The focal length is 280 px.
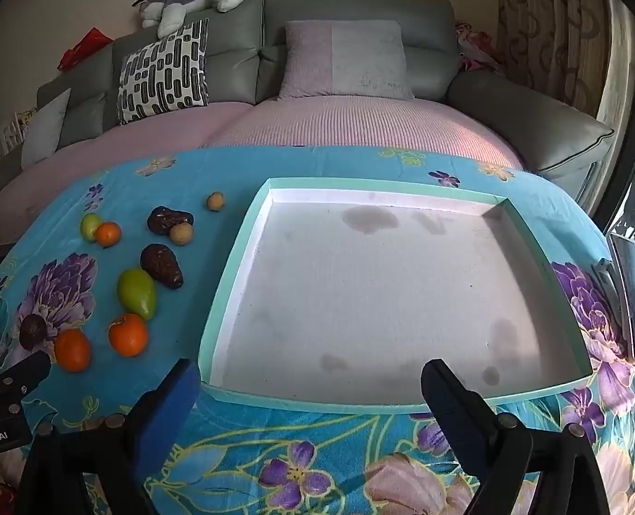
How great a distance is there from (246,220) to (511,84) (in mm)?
917

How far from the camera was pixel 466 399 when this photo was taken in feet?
0.23

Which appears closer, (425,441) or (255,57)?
(425,441)

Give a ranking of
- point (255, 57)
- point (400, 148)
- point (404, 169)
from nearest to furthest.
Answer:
point (404, 169) → point (400, 148) → point (255, 57)

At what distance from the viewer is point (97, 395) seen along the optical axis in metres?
0.15

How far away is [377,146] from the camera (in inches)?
18.87

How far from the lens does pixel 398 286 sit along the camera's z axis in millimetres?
225

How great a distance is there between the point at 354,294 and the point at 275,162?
0.27m

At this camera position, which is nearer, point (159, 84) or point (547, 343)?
point (547, 343)

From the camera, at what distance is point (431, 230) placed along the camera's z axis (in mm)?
277

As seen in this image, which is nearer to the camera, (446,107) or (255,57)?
(446,107)

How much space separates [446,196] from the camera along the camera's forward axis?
0.29m

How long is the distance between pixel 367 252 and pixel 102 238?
0.31m

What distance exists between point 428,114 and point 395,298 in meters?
0.56

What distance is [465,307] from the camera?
0.679 ft

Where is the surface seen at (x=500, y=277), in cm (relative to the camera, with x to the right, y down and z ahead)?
(17.6, 1.5, 22.8)

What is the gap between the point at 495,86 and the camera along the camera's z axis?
2.048 feet

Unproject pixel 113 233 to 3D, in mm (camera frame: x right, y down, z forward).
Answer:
(-251, -35, 280)

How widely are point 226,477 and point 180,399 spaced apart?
8.8 centimetres

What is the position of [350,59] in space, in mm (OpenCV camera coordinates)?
(101, -588, 678)

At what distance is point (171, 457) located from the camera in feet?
0.41

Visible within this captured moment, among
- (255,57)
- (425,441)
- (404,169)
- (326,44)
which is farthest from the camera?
(255,57)

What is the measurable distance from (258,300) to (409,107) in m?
0.63
